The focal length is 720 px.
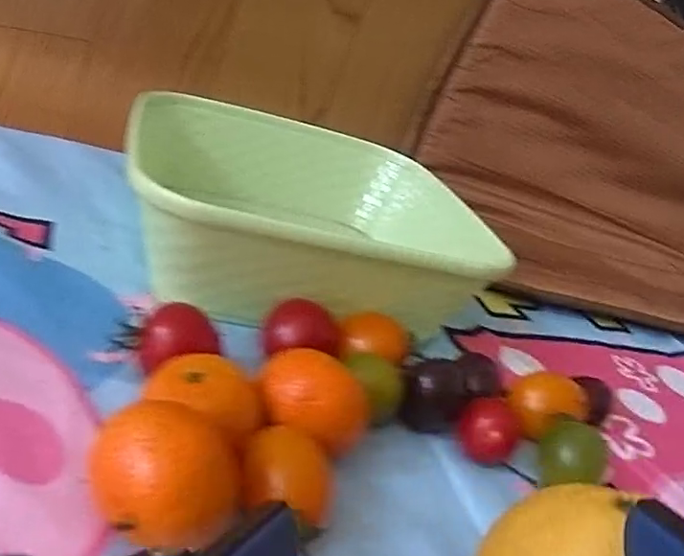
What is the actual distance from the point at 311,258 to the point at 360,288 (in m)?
0.026

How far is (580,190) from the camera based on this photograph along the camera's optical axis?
1.869 ft

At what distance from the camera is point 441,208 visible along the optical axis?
0.378 m

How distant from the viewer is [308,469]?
19.5 cm

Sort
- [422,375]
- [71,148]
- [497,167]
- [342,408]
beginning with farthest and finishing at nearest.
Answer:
[497,167] → [71,148] → [422,375] → [342,408]

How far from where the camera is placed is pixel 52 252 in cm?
29.1

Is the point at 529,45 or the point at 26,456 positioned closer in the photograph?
the point at 26,456

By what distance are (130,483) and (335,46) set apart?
38.8cm

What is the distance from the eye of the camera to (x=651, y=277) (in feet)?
1.847

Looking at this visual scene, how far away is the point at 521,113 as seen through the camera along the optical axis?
0.524m

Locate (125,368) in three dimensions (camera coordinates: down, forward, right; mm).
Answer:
(30, 242, -76)

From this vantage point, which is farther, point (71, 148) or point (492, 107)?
point (492, 107)

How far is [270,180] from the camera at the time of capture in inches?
16.27

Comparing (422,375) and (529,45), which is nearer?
(422,375)

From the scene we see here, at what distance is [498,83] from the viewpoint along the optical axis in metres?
0.509

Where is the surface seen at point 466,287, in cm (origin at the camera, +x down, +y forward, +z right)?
(0.4, 29.9, 5.2)

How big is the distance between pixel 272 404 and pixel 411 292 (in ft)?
0.314

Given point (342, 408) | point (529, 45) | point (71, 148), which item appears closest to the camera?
point (342, 408)

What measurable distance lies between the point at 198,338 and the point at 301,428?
0.154 feet

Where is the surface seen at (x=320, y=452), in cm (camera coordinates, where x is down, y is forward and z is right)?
(5.0, 20.3, -0.7)

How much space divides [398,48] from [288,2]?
8.8cm

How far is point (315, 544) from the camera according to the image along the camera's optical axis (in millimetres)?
199

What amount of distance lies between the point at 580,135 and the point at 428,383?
363 millimetres
